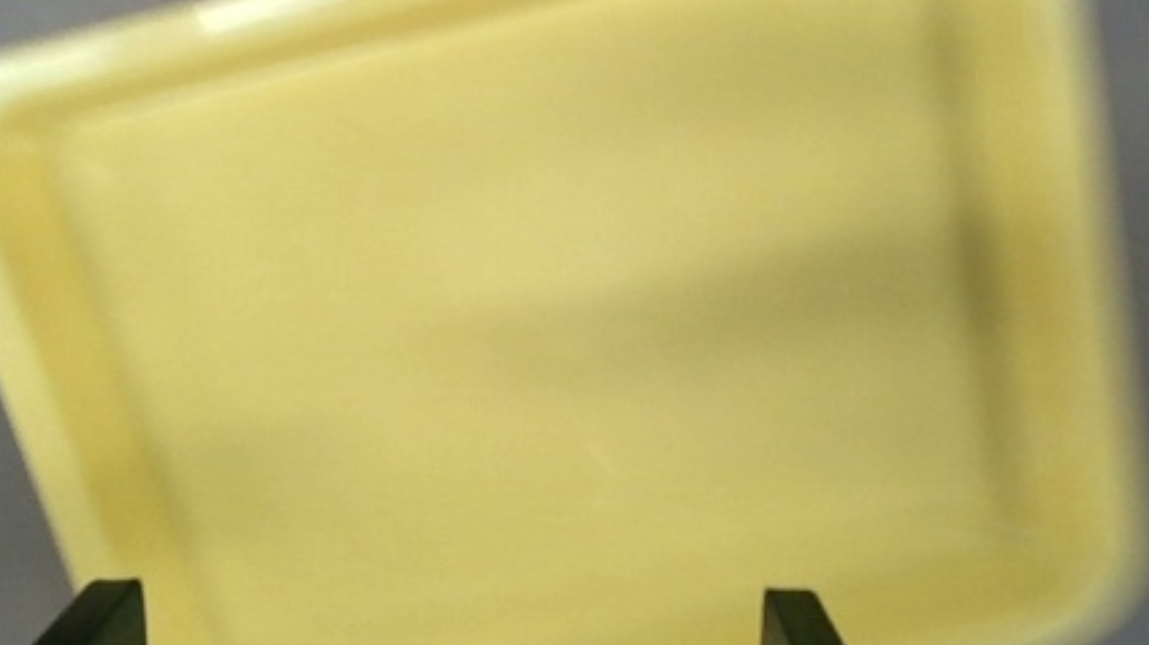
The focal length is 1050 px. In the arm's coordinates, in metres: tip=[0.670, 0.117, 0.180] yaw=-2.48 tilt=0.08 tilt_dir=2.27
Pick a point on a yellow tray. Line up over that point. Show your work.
Yellow tray: pixel (481, 304)
Spot straight below the gripper: (492, 300)
Gap right in the picture ~ -0.004 m
Gap up in the picture ~ -0.002 m
Picture right, in the arm's axes = (cos(yaw), sin(yaw)) = (cos(-2.48), sin(-2.48)) = (-0.789, -0.614)
Picture up, in the arm's axes = (-sin(yaw), cos(yaw)) = (0.614, -0.789)
Move = gap right * picture right + gap up * picture up = -0.004 * (-0.789, -0.614) + (-0.002) * (0.614, -0.789) = (0.002, 0.004) m
Target = tip + move = (0.670, 0.117) + (0.002, 0.004) = (0.672, 0.121) m
Length of the move = sqrt(0.002**2 + 0.004**2) = 0.004 m
Lined up to begin with (within 0.02 m)? 0.004 < 0.02, so yes
